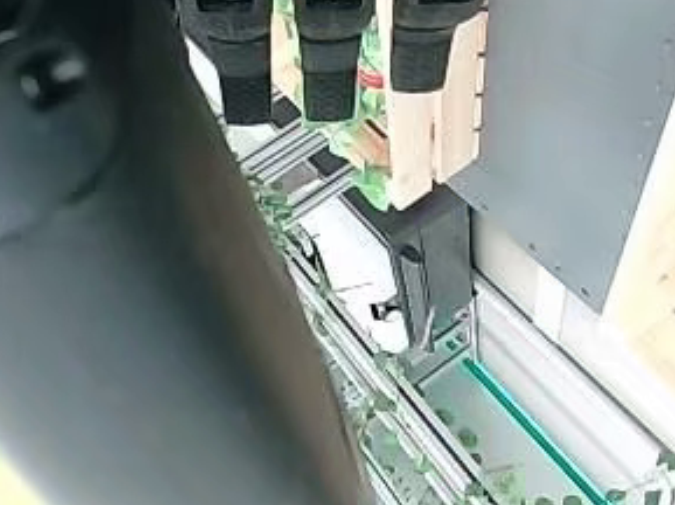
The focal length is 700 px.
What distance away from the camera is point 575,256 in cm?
97.3

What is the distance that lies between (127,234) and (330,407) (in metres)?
0.038

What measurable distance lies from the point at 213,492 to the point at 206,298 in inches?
0.81

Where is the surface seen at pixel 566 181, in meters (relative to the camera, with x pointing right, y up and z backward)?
(0.267, 0.087, -0.882)

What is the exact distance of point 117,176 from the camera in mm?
53

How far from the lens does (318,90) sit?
170mm

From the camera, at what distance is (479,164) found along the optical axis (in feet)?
3.408

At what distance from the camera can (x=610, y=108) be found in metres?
0.734

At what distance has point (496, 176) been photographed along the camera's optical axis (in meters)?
1.018

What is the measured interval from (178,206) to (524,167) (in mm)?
924

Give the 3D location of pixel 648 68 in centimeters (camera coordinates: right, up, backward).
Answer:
(27.0, 16.4, -65.6)

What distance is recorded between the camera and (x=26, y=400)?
60 millimetres

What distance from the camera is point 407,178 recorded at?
3.090 ft

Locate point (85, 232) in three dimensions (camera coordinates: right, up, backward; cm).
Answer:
(-2.0, 0.2, -5.3)

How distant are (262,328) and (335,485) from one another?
25 millimetres

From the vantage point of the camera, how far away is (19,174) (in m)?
0.049
